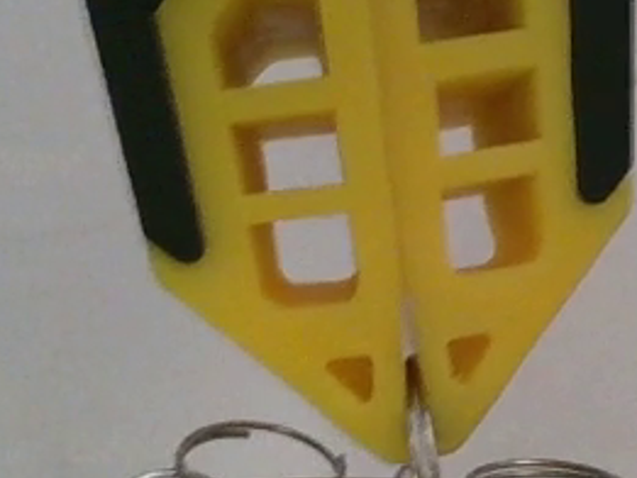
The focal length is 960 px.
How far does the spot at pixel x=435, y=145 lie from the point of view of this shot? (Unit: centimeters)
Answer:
Approximately 9.6 centimeters.
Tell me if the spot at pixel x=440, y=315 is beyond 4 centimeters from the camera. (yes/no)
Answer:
Yes.
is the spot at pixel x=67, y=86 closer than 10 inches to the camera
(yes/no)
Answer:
No.
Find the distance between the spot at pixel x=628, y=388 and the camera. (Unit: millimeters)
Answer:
I'd say 338 millimeters.
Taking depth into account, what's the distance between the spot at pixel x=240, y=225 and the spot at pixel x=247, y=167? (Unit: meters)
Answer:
0.006 meters or so.
